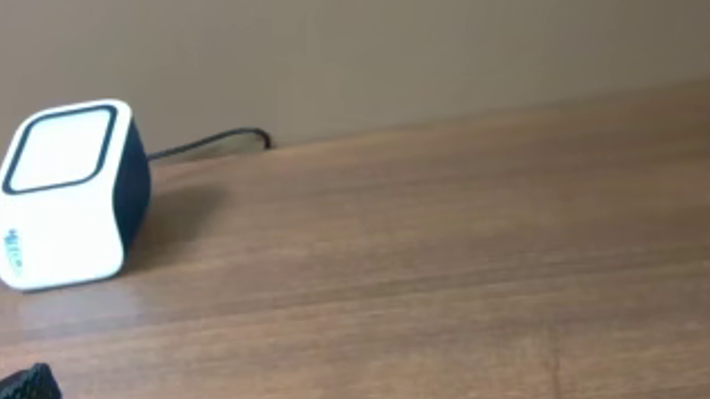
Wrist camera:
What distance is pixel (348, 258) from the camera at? 46.5cm.
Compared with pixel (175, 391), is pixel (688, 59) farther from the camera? Yes.
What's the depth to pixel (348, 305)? 42.4cm.
